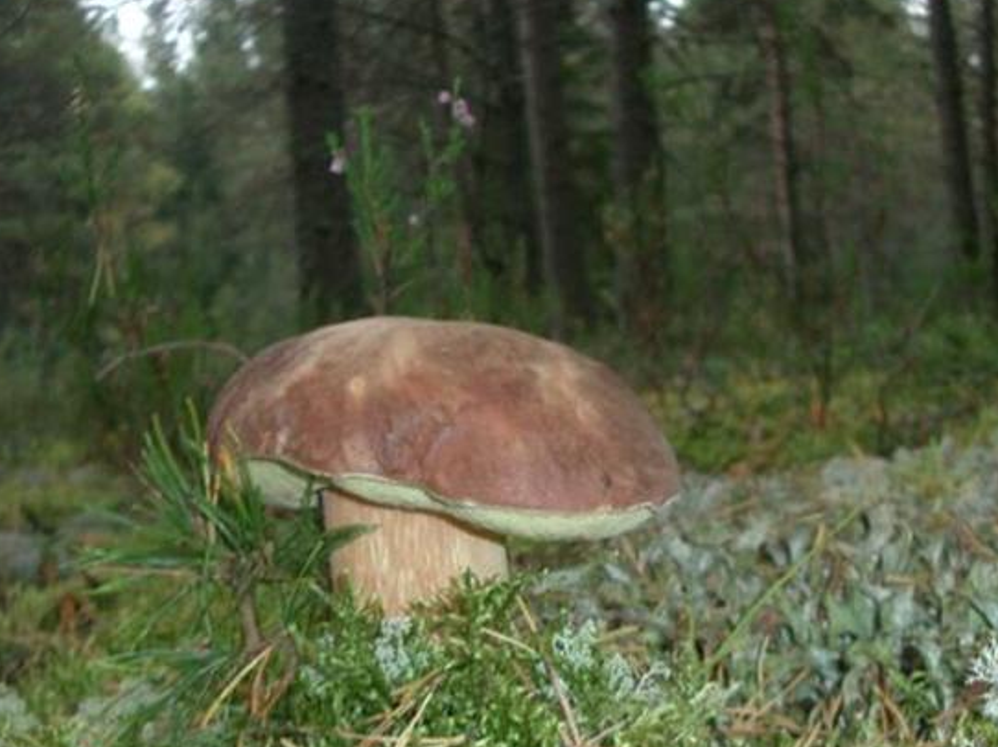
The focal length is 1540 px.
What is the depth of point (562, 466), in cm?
42.3
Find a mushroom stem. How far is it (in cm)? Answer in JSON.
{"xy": [406, 552], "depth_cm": 47.1}
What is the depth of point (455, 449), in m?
0.418
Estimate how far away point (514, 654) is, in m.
0.442
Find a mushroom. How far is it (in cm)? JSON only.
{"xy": [440, 446], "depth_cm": 41.9}
